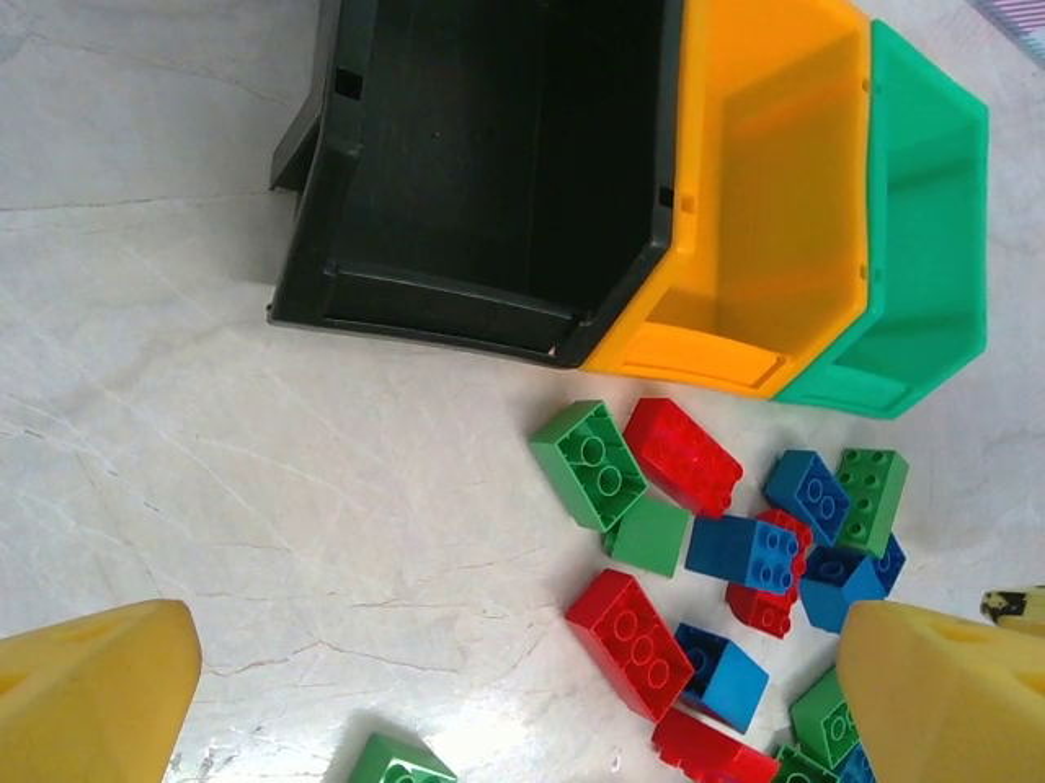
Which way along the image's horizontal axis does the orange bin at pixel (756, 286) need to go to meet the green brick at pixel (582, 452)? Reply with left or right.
left
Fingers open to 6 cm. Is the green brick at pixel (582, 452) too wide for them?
no
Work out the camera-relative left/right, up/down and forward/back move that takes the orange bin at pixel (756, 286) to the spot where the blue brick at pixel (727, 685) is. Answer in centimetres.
2.4 cm left; 19.3 cm down; 2.8 cm back
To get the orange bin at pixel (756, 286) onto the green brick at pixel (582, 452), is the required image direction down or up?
down
